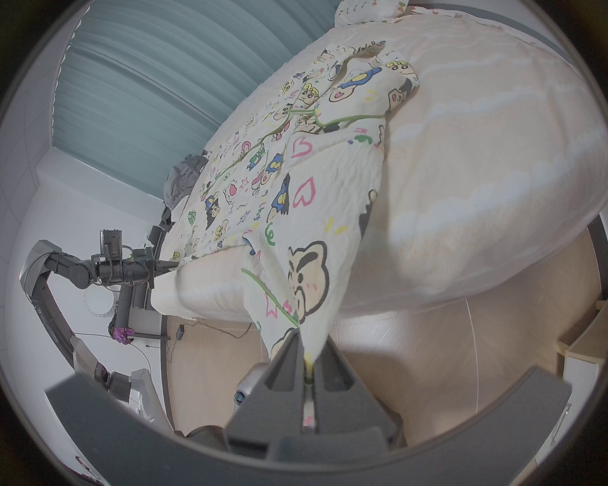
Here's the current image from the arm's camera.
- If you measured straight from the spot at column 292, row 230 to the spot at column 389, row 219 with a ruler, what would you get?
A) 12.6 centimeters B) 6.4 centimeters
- B) 6.4 centimeters
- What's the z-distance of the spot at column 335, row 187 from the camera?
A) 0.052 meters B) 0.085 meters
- B) 0.085 meters
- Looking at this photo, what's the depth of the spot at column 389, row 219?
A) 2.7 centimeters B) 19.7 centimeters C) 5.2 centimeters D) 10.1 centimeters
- D) 10.1 centimeters
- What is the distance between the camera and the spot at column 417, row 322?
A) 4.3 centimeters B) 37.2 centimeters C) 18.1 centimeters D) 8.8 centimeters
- B) 37.2 centimeters
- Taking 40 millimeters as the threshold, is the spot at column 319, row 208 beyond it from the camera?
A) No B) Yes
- B) Yes
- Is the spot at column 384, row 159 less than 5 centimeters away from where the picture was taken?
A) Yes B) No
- B) No
